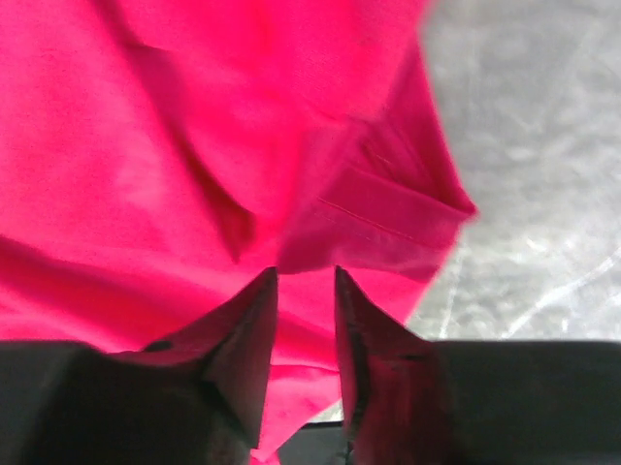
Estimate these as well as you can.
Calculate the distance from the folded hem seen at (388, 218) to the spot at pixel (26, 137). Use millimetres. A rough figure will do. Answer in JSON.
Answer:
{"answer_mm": 117}
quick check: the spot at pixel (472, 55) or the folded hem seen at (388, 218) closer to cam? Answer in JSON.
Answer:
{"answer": "spot at pixel (472, 55)"}
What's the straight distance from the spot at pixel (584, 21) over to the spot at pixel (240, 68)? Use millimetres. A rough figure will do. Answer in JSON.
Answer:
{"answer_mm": 103}
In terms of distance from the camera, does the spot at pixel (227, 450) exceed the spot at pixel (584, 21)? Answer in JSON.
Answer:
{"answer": false}
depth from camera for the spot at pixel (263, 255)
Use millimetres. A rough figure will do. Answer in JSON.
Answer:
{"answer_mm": 144}
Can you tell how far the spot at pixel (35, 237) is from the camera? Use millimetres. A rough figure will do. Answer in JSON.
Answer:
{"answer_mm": 130}
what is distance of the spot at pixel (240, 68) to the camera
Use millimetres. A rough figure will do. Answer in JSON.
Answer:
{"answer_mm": 107}
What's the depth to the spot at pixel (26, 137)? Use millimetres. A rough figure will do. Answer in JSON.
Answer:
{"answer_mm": 111}
